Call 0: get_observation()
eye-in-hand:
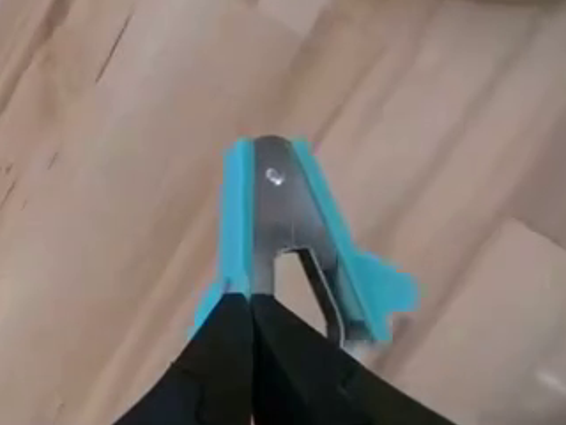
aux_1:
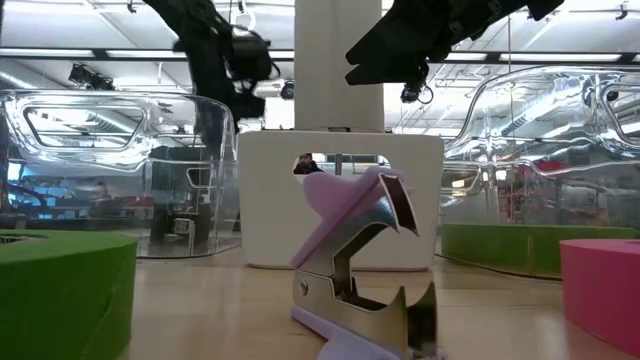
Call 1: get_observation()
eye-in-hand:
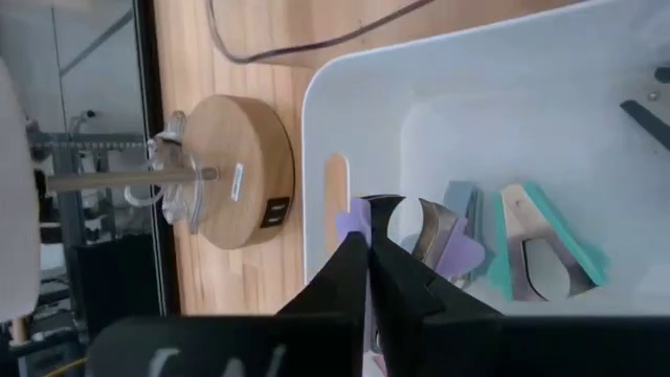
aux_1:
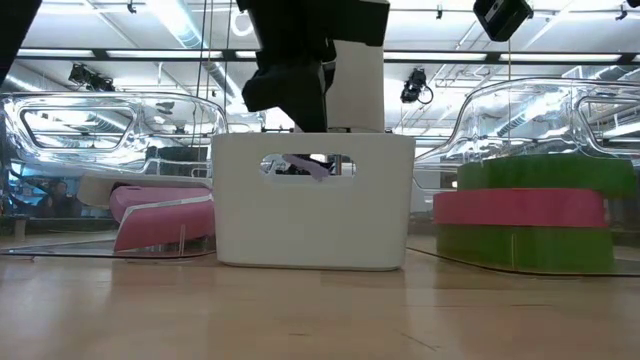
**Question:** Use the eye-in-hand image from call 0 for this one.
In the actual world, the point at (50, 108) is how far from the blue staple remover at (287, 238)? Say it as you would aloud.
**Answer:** fourteen centimetres

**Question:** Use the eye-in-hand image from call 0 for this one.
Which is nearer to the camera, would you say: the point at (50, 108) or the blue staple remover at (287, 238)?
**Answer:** the blue staple remover at (287, 238)

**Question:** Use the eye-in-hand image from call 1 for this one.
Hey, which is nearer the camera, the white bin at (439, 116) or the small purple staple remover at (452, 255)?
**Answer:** the small purple staple remover

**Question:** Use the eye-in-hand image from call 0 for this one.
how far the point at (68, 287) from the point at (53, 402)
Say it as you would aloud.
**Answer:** five centimetres

